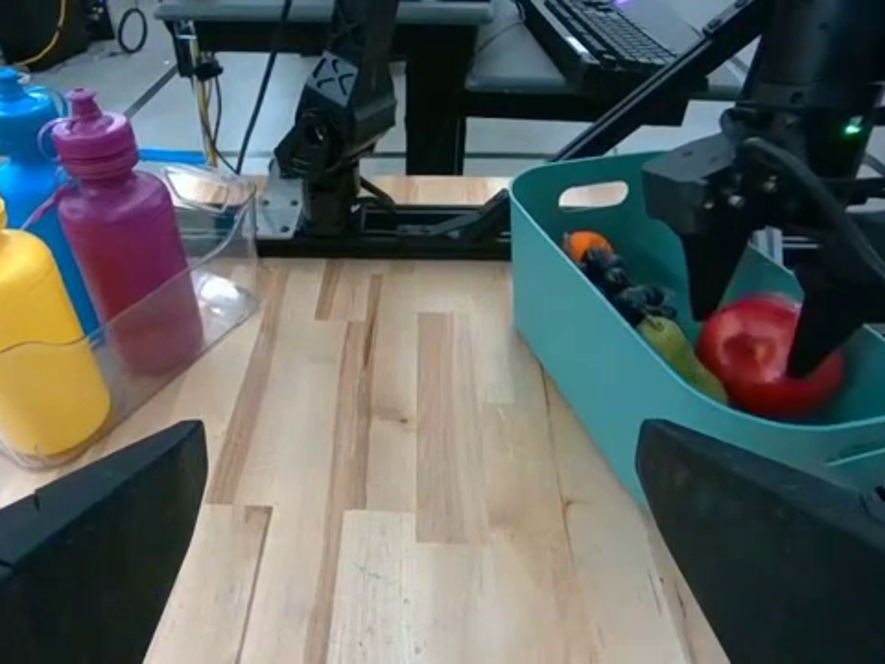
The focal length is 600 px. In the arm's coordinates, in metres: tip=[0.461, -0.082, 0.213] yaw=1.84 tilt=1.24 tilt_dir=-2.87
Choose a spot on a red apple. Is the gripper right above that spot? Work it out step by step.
Red apple: at (767, 351)
Spot straight below the gripper: below the image
Gap right in the image ≈ 0.230 m
Gap up in the image ≈ 0.206 m
Image right, in the arm's axes = (cos(yaw), sin(yaw)) = (cos(1.84), sin(1.84)) = (-0.266, 0.964)
Image up, in the arm's axes = (-sin(yaw), cos(yaw)) = (-0.964, -0.266)
Move = gap right × image right + gap up × image up = 0.230 × (-0.266, 0.964) + 0.206 × (-0.964, -0.266) = (-0.260, 0.167) m
New position = tip + move = (0.461, -0.082) + (-0.260, 0.167) = (0.201, 0.085) m
Length of the move = √((-0.260)² + 0.167²) = 0.309 m
Lined up (within 0.02 m)? 0.309 ≥ 0.02, so no
